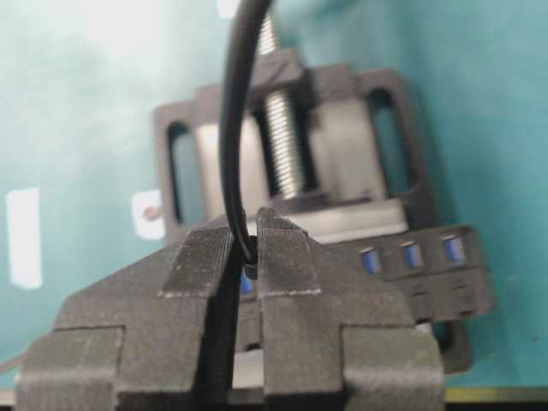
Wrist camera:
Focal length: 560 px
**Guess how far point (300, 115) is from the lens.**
Roughly 0.331 meters

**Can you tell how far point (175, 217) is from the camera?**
Roughly 0.332 meters

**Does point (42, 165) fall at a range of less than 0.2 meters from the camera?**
No

